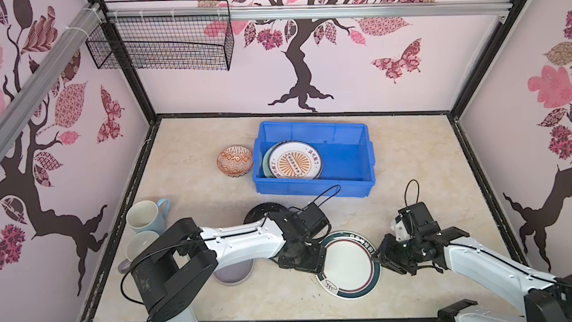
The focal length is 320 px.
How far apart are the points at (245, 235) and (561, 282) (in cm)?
47.3
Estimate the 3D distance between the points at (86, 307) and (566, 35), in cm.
140.6
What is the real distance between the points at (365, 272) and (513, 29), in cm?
84.3
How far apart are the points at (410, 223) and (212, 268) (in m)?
0.475
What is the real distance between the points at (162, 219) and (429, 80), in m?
1.027
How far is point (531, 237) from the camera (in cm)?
90.9
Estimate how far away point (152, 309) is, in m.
0.443
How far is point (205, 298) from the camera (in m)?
0.829
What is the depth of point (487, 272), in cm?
53.7
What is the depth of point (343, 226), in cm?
94.7
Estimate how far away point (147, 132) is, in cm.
123.9
